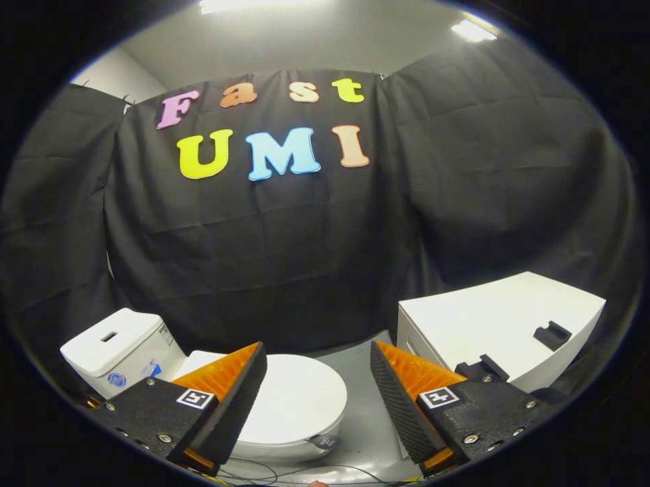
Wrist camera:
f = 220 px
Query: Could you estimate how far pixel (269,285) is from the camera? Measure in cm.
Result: Roughly 109.9 cm.
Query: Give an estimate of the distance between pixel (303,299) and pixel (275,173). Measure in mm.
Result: roughly 783 mm
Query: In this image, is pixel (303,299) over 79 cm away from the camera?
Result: Yes
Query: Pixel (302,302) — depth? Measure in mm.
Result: 1150 mm from the camera.
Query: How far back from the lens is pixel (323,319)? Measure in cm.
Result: About 120.0 cm.
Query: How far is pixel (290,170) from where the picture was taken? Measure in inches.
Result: Depth: 41.6 in.
